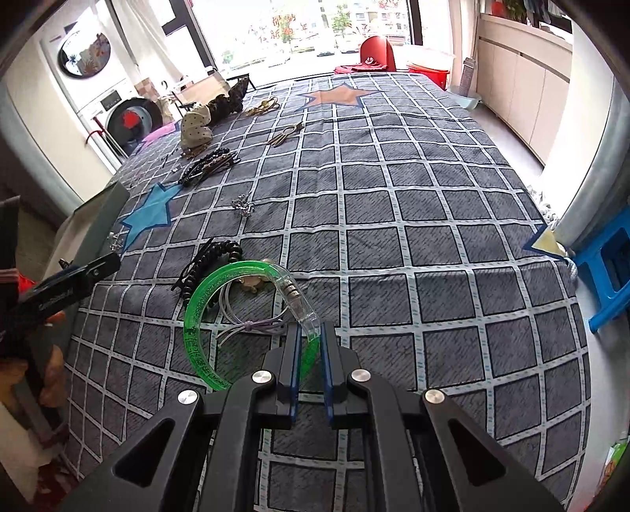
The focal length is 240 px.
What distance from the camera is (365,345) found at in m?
0.132

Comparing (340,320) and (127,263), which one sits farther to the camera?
(127,263)

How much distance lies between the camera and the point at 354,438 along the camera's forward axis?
105mm

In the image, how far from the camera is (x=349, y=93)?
1.084 ft

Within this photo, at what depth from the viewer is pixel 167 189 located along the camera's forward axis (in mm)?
282

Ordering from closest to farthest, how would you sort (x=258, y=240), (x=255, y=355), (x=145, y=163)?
1. (x=255, y=355)
2. (x=258, y=240)
3. (x=145, y=163)

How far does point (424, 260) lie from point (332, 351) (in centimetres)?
10.0

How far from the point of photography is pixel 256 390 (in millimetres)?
67

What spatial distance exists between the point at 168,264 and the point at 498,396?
27.6cm

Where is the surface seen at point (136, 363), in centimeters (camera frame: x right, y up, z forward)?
(-14.4, -7.9, 15.4)

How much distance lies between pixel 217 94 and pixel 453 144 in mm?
1796

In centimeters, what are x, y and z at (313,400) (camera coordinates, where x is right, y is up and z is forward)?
(0.3, -7.3, 12.1)

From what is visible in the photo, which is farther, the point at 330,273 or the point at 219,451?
the point at 330,273

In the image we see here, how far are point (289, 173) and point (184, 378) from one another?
203 millimetres

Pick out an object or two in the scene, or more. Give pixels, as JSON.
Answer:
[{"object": "green bangle", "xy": [205, 315]}, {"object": "thin lilac cord", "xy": [251, 324]}]

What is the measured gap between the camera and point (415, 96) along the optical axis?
0.968 feet

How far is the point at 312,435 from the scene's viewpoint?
0.111 metres

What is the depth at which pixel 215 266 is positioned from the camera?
0.606ft
